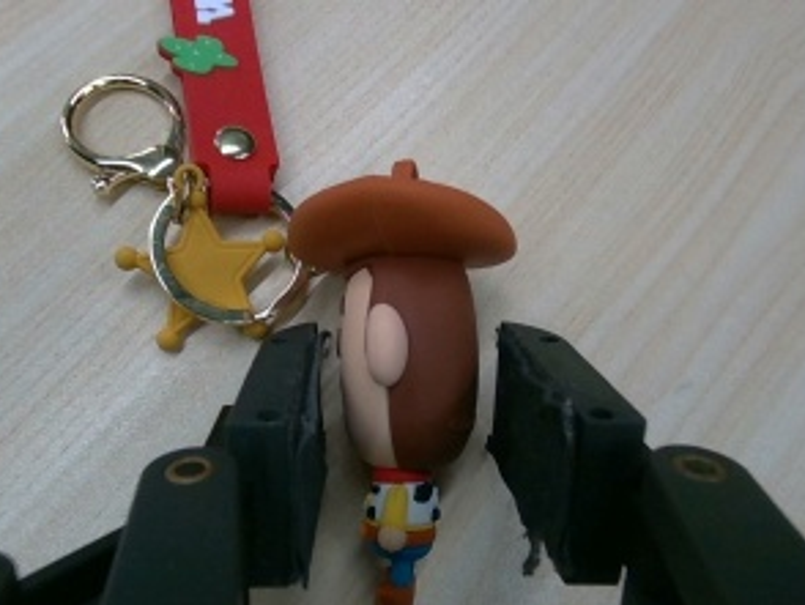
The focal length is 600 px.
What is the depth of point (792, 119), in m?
0.139
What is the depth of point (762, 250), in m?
0.131
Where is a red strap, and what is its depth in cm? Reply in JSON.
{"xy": [225, 94], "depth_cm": 11.8}
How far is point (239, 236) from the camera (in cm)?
11.5
